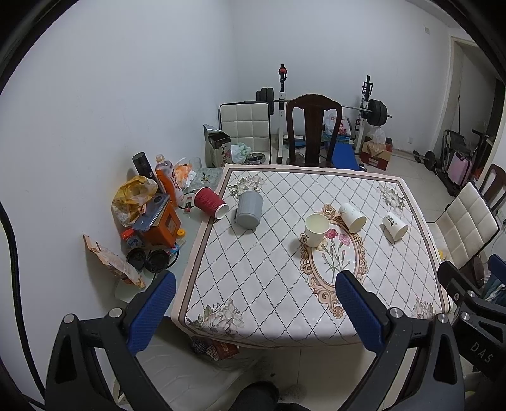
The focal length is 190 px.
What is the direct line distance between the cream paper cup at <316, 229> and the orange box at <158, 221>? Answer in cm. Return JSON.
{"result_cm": 45.7}
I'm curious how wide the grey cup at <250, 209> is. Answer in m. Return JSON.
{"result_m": 0.078}
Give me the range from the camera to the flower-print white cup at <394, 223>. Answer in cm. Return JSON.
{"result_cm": 53.0}
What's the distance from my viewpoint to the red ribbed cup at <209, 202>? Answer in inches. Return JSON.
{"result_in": 25.1}
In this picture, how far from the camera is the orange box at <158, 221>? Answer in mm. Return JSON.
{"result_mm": 528}
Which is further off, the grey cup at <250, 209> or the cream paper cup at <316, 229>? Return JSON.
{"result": "grey cup"}
